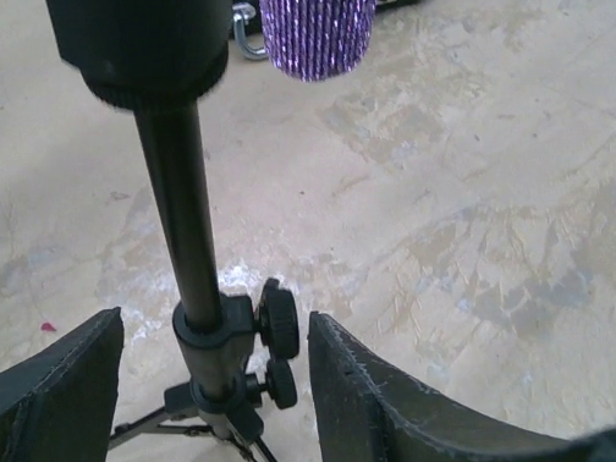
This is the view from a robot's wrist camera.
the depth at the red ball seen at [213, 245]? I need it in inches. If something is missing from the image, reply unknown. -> unknown
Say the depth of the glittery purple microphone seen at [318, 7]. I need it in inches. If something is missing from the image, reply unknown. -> The camera depth at the glittery purple microphone seen at [318, 7] is 6.0 in.
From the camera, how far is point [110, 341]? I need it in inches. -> Relative to the camera, point [110, 341] sits at a depth of 4.9 in.
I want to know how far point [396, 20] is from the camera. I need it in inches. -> In camera coordinates, point [396, 20] has a depth of 19.6 in.
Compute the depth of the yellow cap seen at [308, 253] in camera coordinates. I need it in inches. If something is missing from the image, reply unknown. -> unknown
